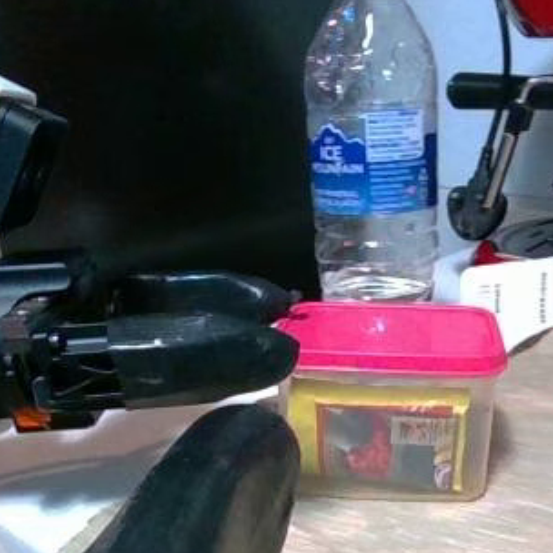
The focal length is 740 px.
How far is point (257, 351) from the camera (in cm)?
21.7
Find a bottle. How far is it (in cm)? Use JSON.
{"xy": [370, 86], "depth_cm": 33.6}
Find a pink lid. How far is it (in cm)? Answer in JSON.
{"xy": [384, 339], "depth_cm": 29.1}
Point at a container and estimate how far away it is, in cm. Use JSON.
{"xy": [390, 386], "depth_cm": 27.8}
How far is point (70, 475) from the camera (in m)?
0.329
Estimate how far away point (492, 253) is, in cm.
53.9
